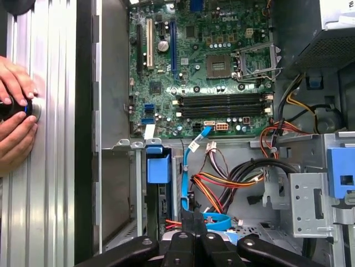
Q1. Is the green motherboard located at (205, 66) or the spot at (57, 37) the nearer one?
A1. green motherboard located at (205, 66)

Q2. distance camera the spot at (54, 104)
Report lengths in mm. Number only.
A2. 427

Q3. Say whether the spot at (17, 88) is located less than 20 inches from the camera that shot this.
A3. Yes

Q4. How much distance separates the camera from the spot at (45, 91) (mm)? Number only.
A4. 431

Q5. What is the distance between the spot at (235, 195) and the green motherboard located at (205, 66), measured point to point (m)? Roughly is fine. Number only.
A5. 0.22

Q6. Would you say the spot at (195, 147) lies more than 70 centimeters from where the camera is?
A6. No

